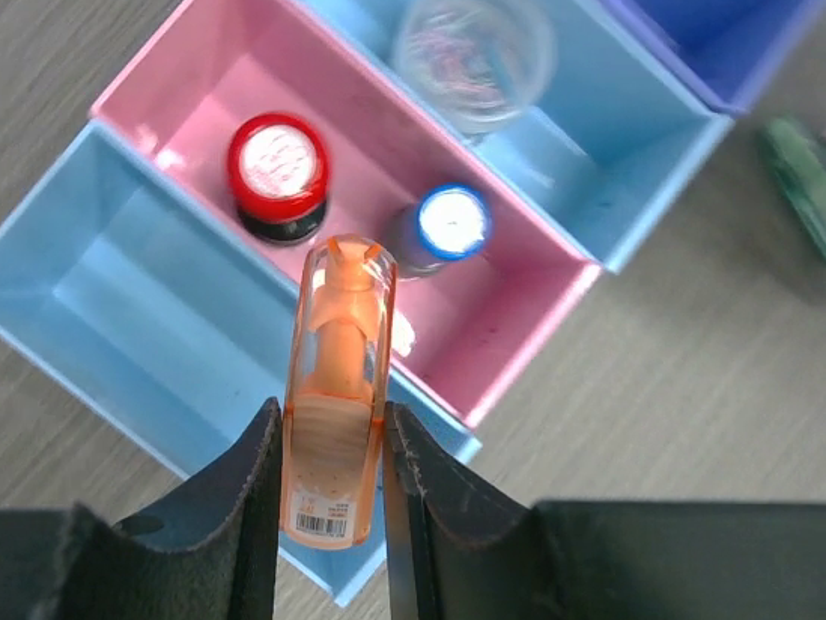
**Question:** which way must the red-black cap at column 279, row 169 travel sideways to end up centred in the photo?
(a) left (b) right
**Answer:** b

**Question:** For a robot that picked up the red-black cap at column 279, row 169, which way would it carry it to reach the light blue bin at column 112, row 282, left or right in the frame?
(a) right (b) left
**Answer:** b

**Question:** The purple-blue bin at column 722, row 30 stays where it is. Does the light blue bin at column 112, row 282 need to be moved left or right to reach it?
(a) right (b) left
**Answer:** a

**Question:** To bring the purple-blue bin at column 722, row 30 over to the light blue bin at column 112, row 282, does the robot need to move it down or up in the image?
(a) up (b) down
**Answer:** b

